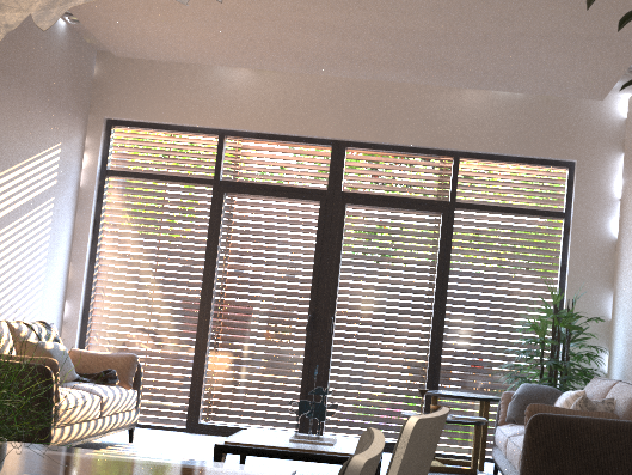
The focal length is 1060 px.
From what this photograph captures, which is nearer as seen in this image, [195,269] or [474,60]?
[474,60]

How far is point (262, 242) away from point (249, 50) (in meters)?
1.94

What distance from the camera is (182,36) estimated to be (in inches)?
357

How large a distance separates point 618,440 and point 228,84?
5.47 m

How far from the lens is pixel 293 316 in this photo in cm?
1018

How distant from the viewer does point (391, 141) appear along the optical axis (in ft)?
33.1

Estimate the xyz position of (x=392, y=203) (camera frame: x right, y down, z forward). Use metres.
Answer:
(0.74, -0.32, 10.12)

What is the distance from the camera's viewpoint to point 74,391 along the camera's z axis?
755 centimetres

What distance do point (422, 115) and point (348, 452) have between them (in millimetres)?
4280

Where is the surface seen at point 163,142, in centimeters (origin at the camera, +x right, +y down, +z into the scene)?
(-148, -92, 1046)

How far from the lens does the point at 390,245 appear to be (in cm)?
1016

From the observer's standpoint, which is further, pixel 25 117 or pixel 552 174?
pixel 552 174

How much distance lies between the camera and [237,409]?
10147 mm

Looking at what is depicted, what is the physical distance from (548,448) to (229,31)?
435 cm

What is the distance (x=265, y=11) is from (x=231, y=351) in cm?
354

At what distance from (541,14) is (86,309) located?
528cm

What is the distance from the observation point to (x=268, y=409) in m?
10.1

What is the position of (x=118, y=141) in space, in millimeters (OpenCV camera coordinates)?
(-1913, -932, 10506)

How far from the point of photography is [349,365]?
33.1 feet

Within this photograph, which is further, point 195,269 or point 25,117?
point 195,269

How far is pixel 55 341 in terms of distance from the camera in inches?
338
